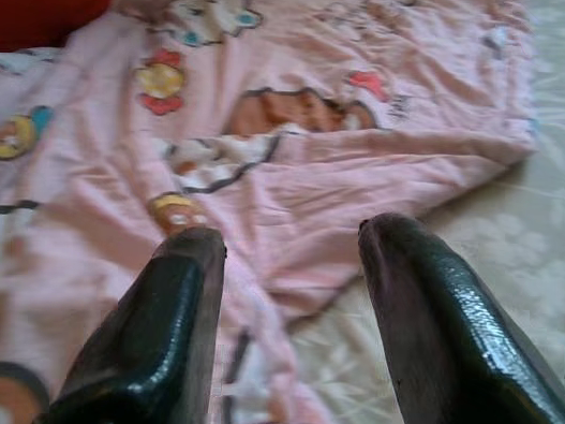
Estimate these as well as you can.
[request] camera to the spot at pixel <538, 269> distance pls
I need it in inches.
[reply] 16.3
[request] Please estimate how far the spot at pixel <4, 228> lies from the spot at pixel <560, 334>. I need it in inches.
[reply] 20.1
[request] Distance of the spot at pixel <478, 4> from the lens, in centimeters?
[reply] 76.2
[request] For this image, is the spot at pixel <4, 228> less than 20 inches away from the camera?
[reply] Yes.
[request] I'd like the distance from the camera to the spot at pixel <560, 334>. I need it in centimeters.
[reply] 36.8
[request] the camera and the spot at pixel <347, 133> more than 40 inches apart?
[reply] No.
